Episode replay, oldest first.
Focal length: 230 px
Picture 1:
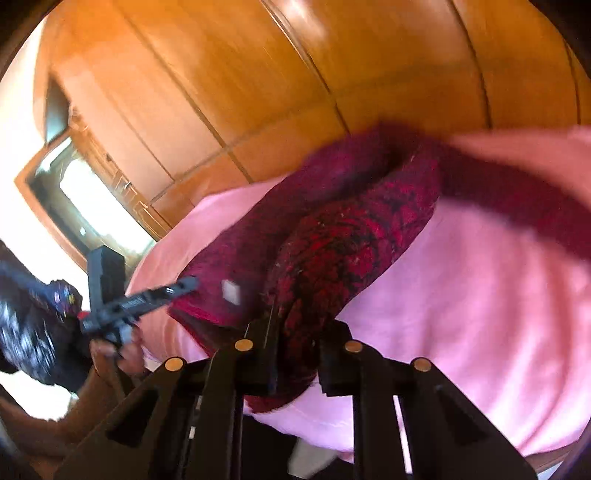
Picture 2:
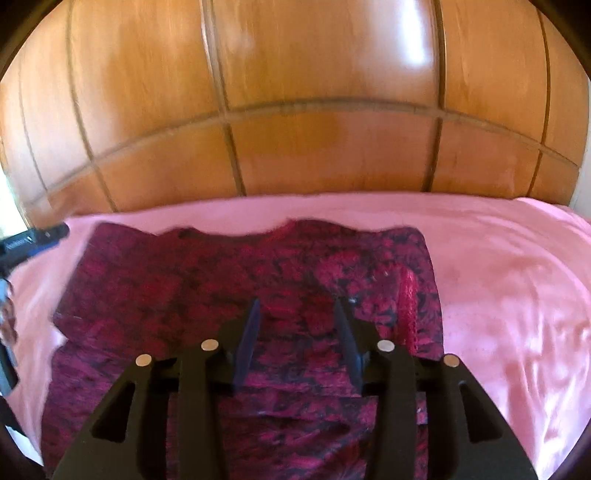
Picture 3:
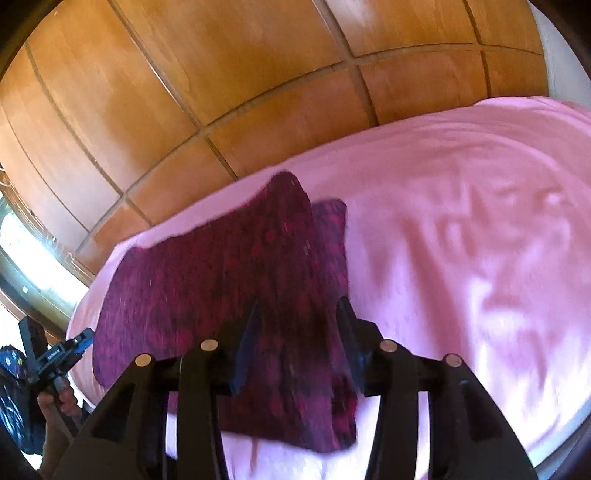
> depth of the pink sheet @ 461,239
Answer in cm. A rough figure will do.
20 cm
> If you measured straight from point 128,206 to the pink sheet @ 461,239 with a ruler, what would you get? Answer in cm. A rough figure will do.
88 cm
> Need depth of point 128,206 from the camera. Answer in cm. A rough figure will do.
63 cm
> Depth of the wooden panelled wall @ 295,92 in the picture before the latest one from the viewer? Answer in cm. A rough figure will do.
32 cm
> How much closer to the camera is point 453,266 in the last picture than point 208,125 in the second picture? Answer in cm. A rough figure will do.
17 cm
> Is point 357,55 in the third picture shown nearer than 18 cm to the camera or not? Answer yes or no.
no
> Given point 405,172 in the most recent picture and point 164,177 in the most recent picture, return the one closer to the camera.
point 405,172 in the most recent picture
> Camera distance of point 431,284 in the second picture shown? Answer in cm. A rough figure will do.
16 cm
